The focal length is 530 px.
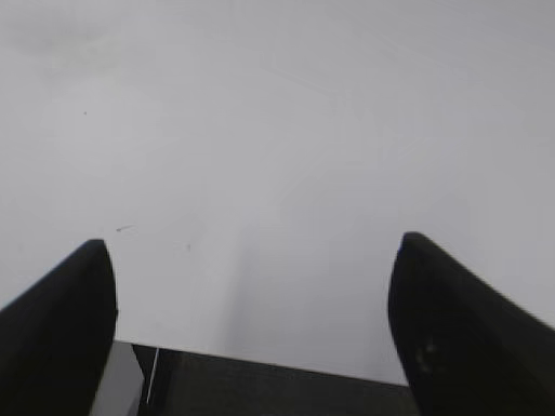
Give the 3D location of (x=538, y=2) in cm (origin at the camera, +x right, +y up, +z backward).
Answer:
(13.0, 10.2, -26.3)

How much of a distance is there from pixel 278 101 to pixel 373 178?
0.060m

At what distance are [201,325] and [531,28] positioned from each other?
218mm

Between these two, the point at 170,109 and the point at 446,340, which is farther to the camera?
the point at 170,109

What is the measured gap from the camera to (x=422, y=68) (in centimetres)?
26.1

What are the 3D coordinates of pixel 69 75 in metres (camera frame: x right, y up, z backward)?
(-0.100, 0.064, -0.249)

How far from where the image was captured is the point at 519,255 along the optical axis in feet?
0.878

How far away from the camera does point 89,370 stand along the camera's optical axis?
0.104m

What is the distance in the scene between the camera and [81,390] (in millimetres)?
101

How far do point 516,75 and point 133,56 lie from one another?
18.8cm

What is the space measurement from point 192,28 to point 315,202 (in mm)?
104

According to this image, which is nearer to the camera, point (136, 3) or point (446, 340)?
point (446, 340)

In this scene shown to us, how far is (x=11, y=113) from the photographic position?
248 millimetres

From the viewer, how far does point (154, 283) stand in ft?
0.839

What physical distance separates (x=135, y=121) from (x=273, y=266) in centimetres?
9.7

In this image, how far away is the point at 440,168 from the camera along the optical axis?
264 mm

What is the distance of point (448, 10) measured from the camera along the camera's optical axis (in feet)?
0.855

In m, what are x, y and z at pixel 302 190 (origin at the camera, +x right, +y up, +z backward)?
(0.012, 0.009, -0.259)

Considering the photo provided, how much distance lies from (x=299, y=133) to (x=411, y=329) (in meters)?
0.159

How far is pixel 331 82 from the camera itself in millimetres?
258

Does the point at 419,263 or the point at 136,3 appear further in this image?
the point at 136,3
